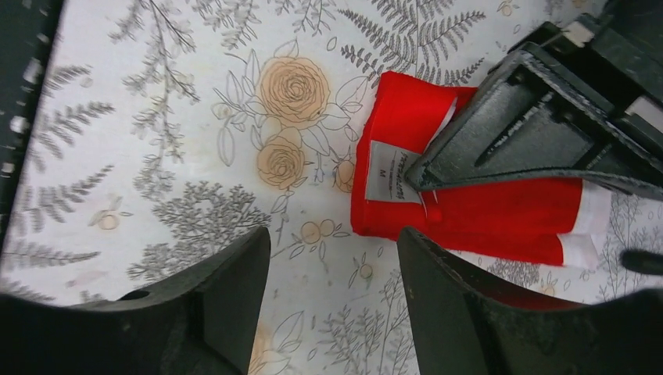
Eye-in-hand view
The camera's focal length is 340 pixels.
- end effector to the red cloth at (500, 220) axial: 0.036 m.
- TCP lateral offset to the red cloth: Right by 0.102 m.
